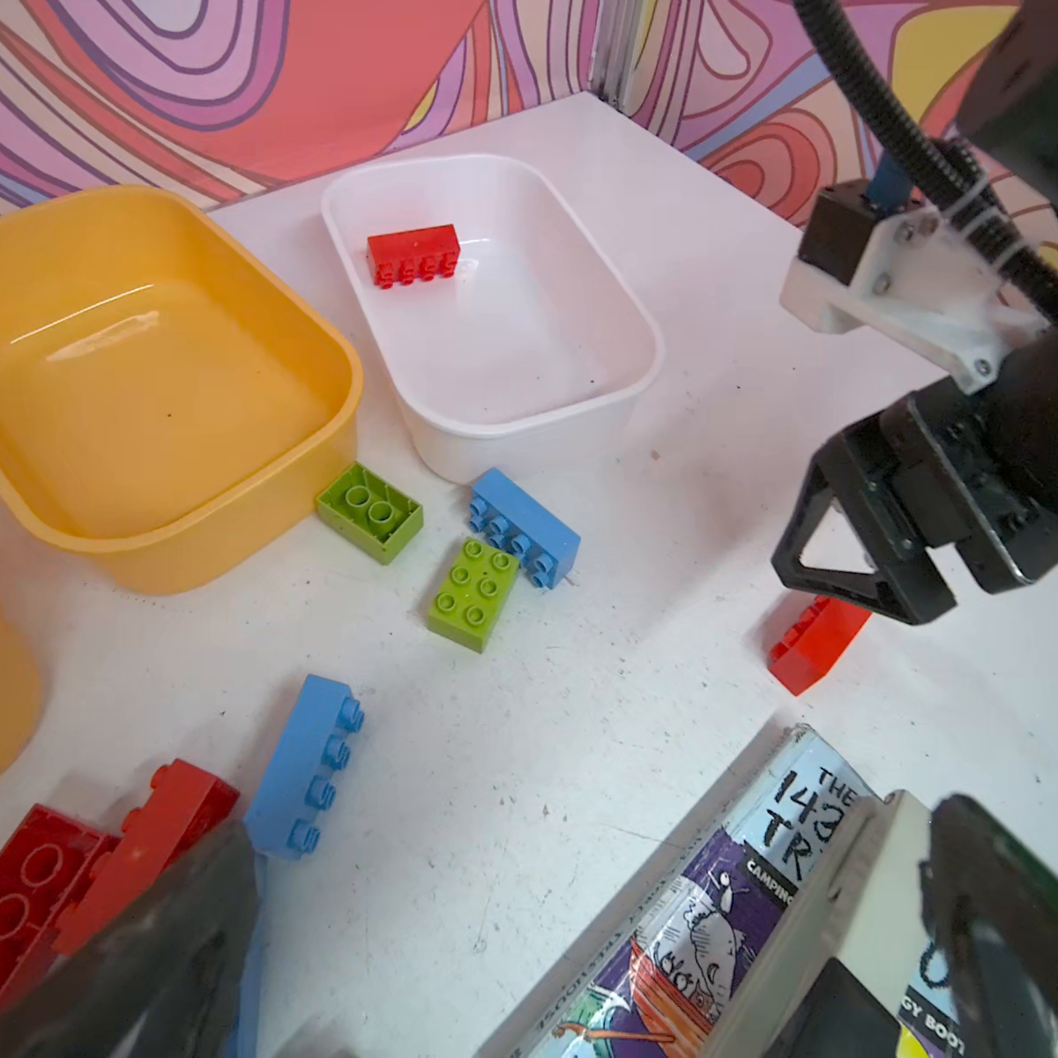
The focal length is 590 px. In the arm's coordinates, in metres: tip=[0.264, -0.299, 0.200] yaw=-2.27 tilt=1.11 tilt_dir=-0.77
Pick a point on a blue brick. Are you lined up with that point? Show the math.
Blue brick: pixel (524, 531)
Where the gripper would land if lowered vertically: (479, 941)
Offset right in the image ≈ 0.013 m
Offset up in the image ≈ 0.168 m
Image right, in the arm's axes = (cos(yaw), sin(yaw)) = (cos(-2.27), sin(-2.27)) = (-0.644, -0.765)
Image up, in the arm's axes = (-sin(yaw), cos(yaw)) = (0.765, -0.644)
Move = offset right · image right + offset up · image up = 0.013 · (-0.644, -0.765) + 0.168 · (0.765, -0.644) = (0.120, -0.118) m
Goal = tip + move = (0.264, -0.299) + (0.120, -0.118) = (0.384, -0.417) m
Length of the move = √(0.120² + (-0.118)²) = 0.168 m
Lined up (within 0.02 m)? 0.168 ≥ 0.02, so no
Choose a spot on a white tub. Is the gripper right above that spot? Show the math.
White tub: pixel (517, 346)
Where the gripper would land if lowered vertically: (479, 941)
Offset right in the image ≈ 0.009 m
Offset up in the image ≈ 0.334 m
Image right, in the arm's axes = (cos(yaw), sin(yaw)) = (cos(-2.27), sin(-2.27)) = (-0.644, -0.765)
Image up, in the arm's axes = (-sin(yaw), cos(yaw)) = (0.765, -0.644)
Move = offset right · image right + offset up · image up = 0.009 · (-0.644, -0.765) + 0.334 · (0.765, -0.644) = (0.250, -0.222) m
Goal = tip + move = (0.264, -0.299) + (0.250, -0.222) = (0.514, -0.521) m
Length of the move = √(0.250² + (-0.222)²) = 0.334 m
Lined up (within 0.02 m)? 0.334 ≥ 0.02, so no
